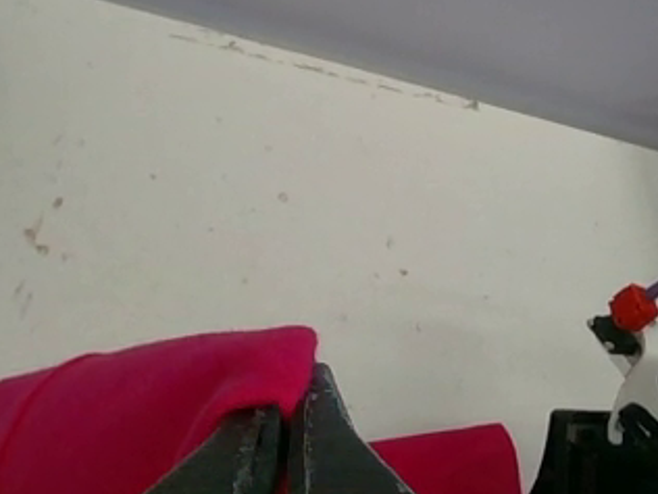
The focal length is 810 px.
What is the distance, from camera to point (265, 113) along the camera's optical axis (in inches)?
25.91

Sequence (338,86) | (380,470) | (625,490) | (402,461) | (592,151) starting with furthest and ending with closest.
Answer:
(592,151), (338,86), (402,461), (625,490), (380,470)

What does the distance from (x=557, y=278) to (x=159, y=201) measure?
0.334 metres

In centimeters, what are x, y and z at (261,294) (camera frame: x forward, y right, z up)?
(56.5, -4.7, -3.3)

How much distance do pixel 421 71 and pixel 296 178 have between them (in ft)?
0.651

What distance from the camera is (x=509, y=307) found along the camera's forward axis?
64.3 cm

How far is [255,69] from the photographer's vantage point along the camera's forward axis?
2.234 feet

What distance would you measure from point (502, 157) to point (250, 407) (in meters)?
0.650

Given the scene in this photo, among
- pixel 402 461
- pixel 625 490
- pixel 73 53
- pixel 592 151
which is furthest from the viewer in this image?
pixel 592 151

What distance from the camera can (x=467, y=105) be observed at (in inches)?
29.75

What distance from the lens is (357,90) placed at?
2.334ft

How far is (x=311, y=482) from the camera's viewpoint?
0.297ft

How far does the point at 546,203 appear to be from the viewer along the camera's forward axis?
2.383 feet

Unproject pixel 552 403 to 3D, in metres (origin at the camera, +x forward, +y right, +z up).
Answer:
(0.609, 0.169, -0.117)

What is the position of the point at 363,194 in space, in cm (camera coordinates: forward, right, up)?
(65.0, 2.8, 4.2)

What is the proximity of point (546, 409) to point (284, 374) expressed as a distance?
51.1 centimetres

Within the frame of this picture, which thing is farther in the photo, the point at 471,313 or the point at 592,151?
the point at 592,151

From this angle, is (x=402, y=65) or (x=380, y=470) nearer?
(x=380, y=470)

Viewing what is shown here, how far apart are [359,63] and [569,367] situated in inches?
12.81

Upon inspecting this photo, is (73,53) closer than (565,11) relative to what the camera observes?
Yes

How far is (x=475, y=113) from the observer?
2.478ft

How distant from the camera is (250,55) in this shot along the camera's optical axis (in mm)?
688

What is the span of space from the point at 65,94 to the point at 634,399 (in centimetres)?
43.7
